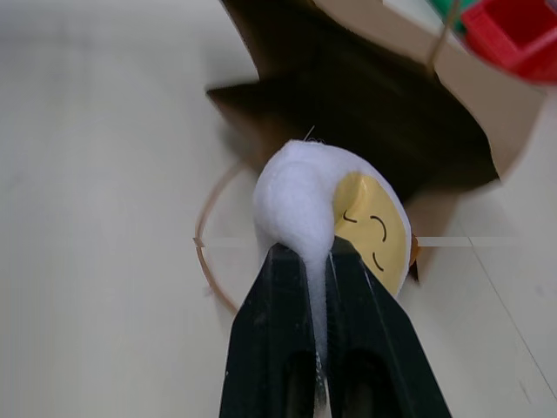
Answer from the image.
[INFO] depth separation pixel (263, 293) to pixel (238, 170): 0.19 m
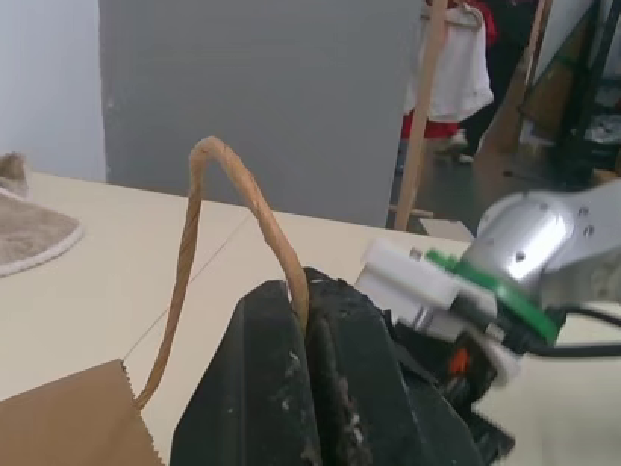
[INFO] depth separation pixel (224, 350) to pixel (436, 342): 0.20 m
